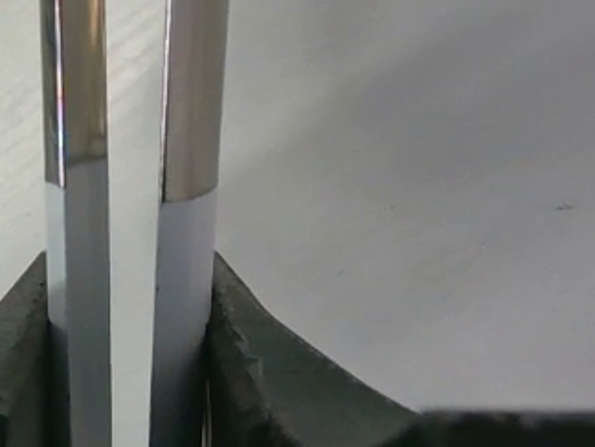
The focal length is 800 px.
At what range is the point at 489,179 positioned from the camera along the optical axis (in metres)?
0.176

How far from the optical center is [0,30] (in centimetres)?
16.1

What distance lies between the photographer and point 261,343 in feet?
0.326

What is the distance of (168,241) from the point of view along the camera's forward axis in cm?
10.5

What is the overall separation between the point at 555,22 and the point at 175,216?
3.58 inches

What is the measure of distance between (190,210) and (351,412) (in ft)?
0.124

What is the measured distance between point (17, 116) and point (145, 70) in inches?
1.31

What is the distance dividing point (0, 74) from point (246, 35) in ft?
0.183

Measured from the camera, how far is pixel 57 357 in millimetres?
104

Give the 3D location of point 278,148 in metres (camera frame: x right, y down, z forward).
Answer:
(-0.005, -0.016, 0.174)

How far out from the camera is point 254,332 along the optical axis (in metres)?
0.103

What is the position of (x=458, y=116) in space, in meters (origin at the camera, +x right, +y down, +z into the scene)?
(0.031, -0.022, 0.169)

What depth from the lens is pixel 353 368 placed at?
20.5 cm

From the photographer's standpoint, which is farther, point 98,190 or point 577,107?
point 577,107

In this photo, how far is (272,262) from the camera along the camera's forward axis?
189mm

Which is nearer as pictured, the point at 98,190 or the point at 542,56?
the point at 98,190

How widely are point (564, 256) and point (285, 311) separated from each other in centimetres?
6.2

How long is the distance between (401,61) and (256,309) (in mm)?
72

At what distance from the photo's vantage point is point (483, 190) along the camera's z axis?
178 millimetres

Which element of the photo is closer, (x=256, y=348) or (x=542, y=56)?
(x=256, y=348)

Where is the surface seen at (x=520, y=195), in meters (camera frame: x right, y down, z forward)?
(0.045, -0.006, 0.178)
